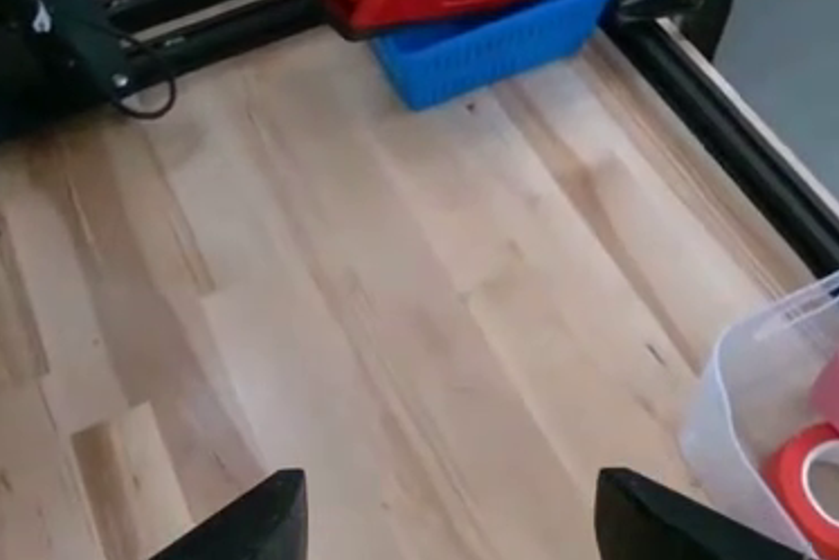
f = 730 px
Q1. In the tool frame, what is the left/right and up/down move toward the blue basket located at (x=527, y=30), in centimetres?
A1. right 7.1 cm, up 9.7 cm

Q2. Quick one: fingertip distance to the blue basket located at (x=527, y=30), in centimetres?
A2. 41.1 cm

